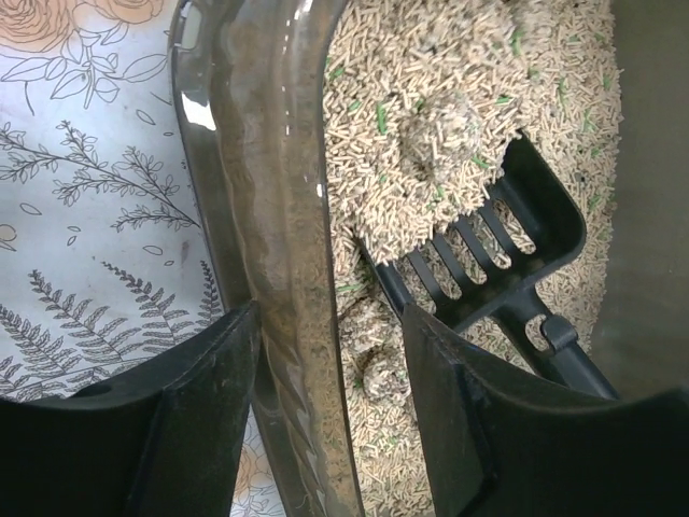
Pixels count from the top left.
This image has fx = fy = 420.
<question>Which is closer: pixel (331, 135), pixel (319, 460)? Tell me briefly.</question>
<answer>That's pixel (319, 460).</answer>
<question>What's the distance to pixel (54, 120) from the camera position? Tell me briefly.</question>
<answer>Depth: 0.174 meters.</answer>
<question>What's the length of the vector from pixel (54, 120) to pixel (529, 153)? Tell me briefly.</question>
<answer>Roughly 0.220 meters in a straight line.</answer>
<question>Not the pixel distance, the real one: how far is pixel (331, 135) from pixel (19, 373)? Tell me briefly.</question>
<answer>About 0.178 meters.</answer>
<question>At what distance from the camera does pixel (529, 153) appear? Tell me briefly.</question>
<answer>Around 0.215 meters.</answer>
